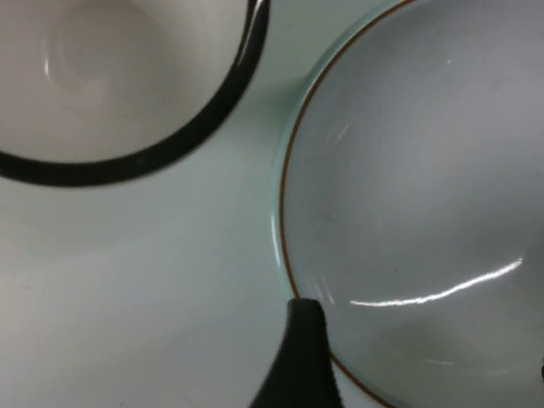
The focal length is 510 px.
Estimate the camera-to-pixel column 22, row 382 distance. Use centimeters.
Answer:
16.3 cm.
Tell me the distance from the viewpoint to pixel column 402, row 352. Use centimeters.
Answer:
18.5 cm.
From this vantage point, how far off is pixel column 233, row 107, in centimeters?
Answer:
9.8 cm.
